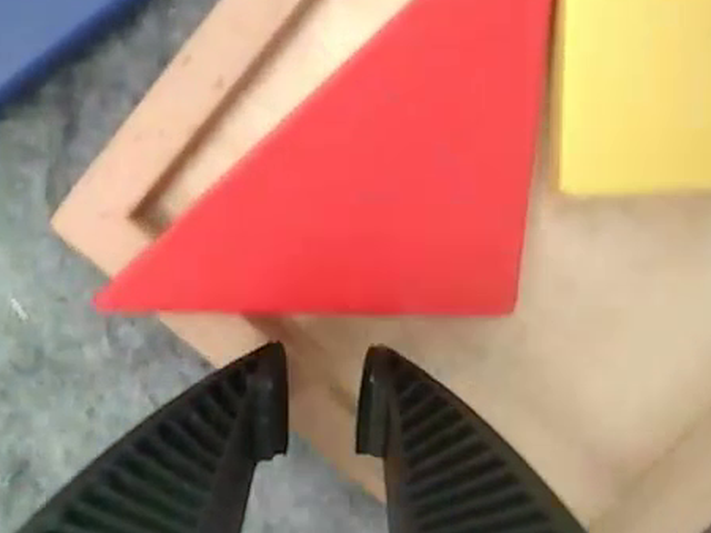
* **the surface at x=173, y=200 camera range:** 0.119m
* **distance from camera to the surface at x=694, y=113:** 0.115m
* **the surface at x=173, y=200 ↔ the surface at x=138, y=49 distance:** 0.025m
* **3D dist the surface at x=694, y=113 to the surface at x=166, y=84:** 0.083m
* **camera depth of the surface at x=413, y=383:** 0.111m
